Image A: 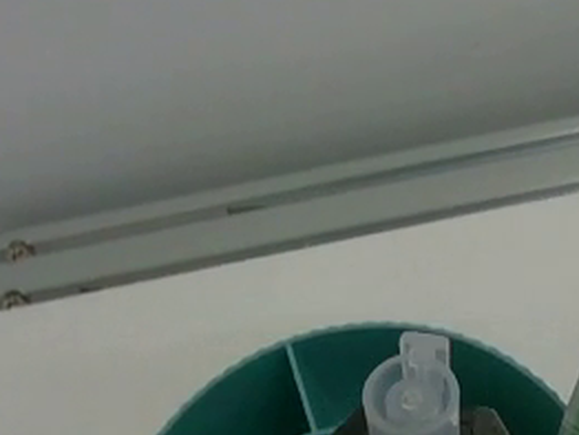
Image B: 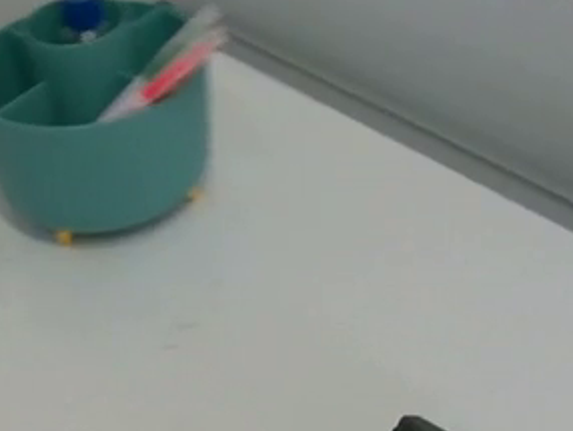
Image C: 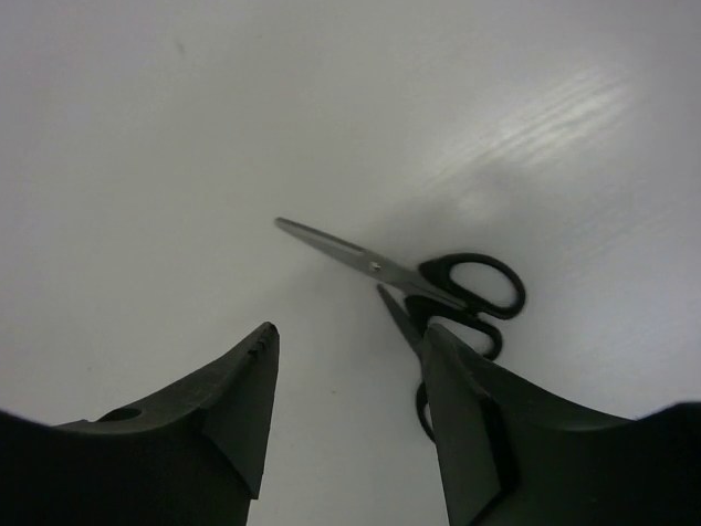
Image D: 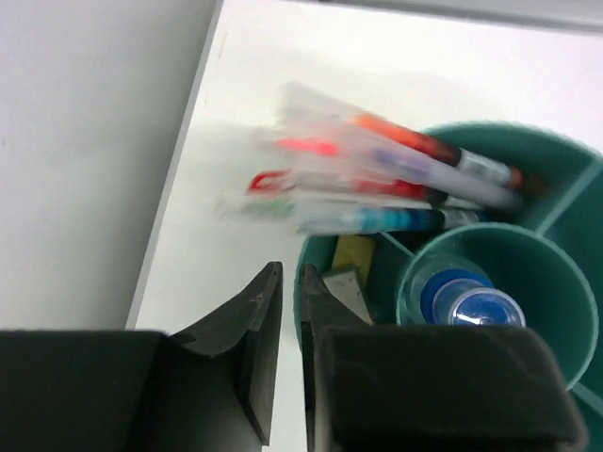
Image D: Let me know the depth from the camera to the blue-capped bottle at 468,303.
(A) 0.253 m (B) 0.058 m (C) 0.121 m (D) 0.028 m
C

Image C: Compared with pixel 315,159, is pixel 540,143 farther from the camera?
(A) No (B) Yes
A

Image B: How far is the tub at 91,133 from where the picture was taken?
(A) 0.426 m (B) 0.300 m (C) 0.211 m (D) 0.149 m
A

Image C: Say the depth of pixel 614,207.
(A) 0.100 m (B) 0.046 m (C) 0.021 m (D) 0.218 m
D

